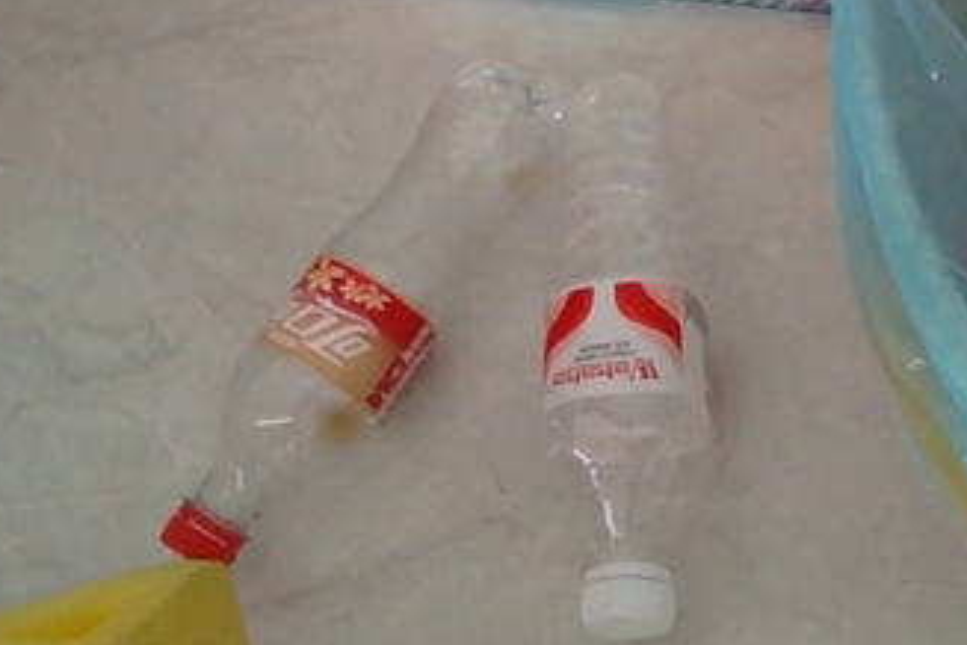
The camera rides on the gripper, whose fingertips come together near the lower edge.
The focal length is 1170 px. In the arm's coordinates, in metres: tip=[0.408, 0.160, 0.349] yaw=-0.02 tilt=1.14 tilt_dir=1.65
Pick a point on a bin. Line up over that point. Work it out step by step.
Bin: pixel (930, 264)
Where the gripper would land: below the picture
Gap right in the picture ≈ 0.027 m
Gap up in the picture ≈ 0.052 m
Picture right, in the arm's axes = (cos(yaw), sin(yaw)) = (cos(-0.02), sin(-0.02)) = (1.000, -0.020)
Picture up, in the arm's axes = (-sin(yaw), cos(yaw)) = (0.020, 1.000)
Move = gap right × picture right + gap up × picture up = 0.027 × (1.000, -0.020) + 0.052 × (0.020, 1.000) = (0.028, 0.051) m
New position = tip + move = (0.408, 0.160) + (0.028, 0.051) = (0.436, 0.211) m
Length of the move = √(0.028² + 0.051²) = 0.058 m
Already lined up (within 0.02 m)? 0.058 ≥ 0.02, so no
